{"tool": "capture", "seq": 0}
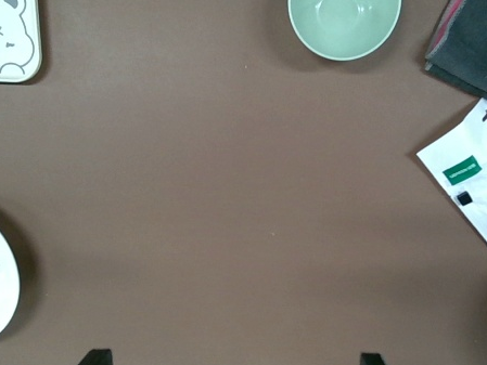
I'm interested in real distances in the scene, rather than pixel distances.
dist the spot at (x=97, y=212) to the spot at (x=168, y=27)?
~10.0 in
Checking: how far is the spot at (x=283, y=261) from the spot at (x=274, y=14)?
~12.2 in
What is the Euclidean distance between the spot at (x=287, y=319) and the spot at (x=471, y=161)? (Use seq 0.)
~12.5 in
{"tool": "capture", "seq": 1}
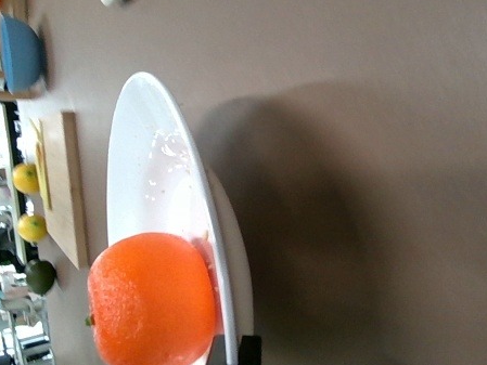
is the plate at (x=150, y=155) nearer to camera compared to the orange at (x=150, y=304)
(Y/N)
N
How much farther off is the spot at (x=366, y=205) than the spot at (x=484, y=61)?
~1.7 in
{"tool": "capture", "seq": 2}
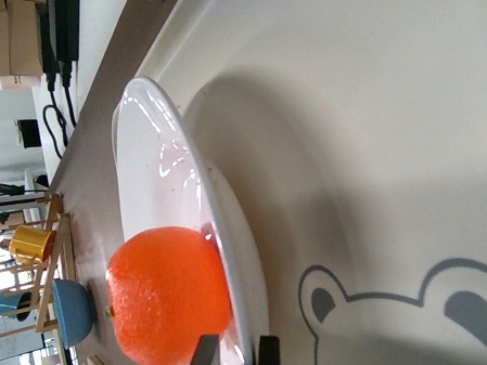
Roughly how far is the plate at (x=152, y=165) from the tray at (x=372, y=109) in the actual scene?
~6.9 in
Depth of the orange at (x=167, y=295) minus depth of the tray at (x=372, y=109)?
~2.2 in
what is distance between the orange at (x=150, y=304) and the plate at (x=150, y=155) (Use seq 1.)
~4.1 in
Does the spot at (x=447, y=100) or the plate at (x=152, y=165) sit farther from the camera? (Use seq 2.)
The plate at (x=152, y=165)
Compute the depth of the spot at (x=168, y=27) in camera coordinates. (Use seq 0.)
~20.7 in
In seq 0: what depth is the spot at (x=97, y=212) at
~22.4 in
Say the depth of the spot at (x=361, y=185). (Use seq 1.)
~6.5 in
